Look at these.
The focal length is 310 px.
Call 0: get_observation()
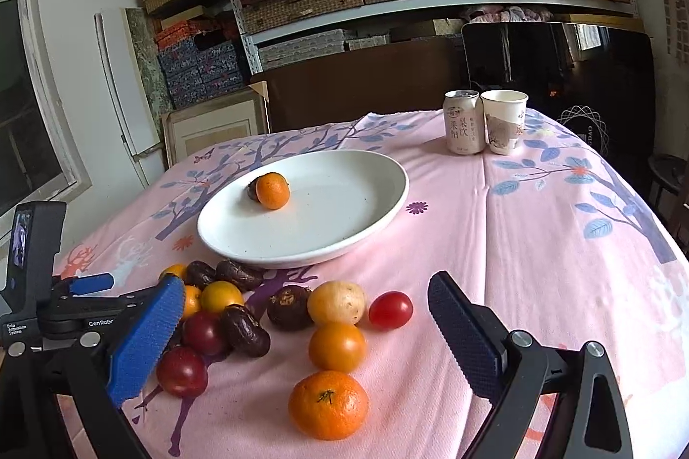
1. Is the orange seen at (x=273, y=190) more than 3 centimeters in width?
yes
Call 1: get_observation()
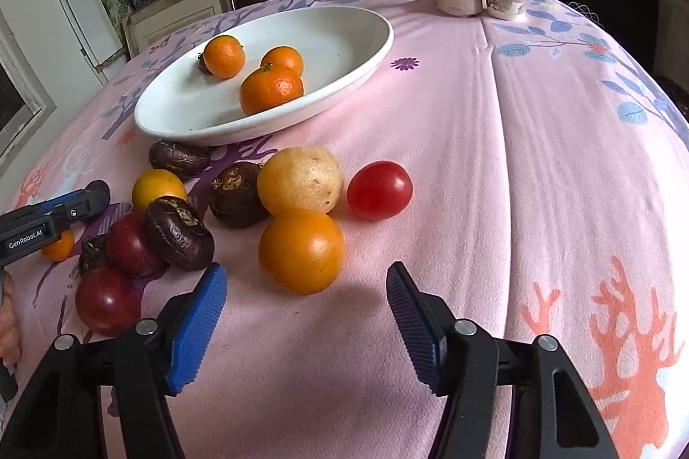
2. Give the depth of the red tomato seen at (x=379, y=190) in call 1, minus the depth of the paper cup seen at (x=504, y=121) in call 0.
-21.0 centimeters
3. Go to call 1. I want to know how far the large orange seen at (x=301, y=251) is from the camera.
approx. 11.8 centimeters
